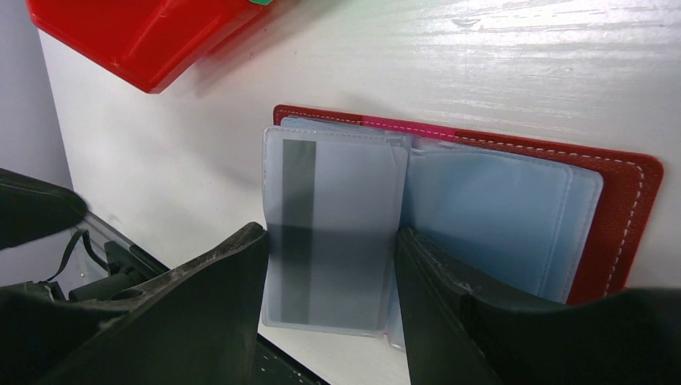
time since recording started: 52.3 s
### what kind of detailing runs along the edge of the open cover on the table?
a line of light dashed stitching runs along its edge.

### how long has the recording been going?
52.3 seconds

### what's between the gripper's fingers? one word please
sleeve

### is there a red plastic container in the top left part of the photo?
yes, there's a shiny red plastic container there.

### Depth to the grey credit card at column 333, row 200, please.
14.0 centimeters

